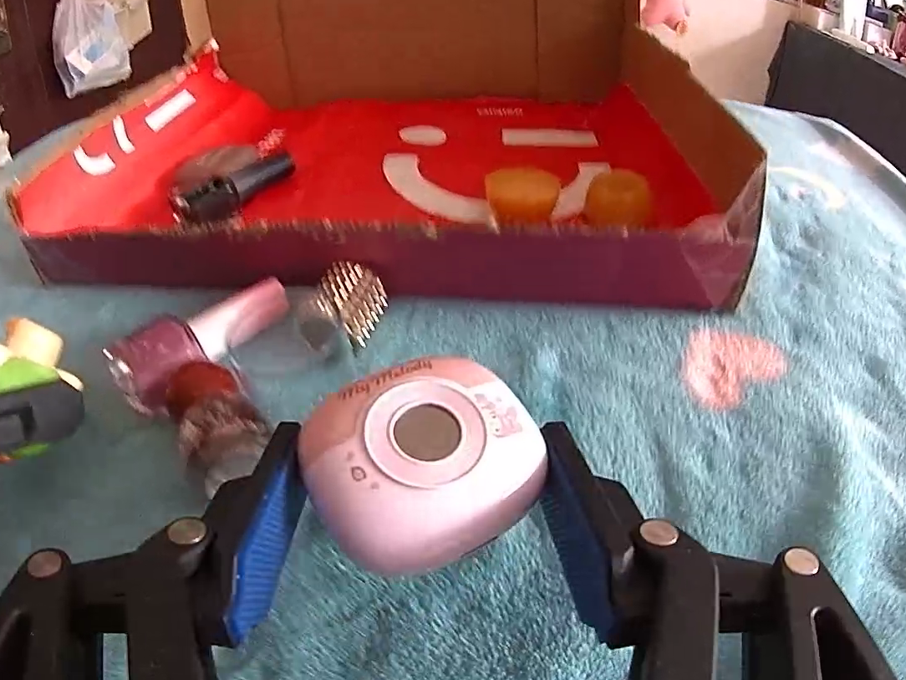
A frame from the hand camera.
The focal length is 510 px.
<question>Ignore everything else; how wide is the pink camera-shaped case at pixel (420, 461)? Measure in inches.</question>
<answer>The real-world width of the pink camera-shaped case at pixel (420, 461) is close to 1.8in.</answer>
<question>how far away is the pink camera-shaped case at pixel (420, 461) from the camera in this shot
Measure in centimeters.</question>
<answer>The pink camera-shaped case at pixel (420, 461) appears at a camera distance of 9.2cm.</answer>
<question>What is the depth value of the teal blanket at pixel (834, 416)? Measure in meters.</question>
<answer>The teal blanket at pixel (834, 416) appears at a camera distance of 0.137m.</answer>
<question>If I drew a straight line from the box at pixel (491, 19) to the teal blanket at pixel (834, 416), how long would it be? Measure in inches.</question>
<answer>Straight-line distance, the box at pixel (491, 19) to the teal blanket at pixel (834, 416): 13.8in.</answer>
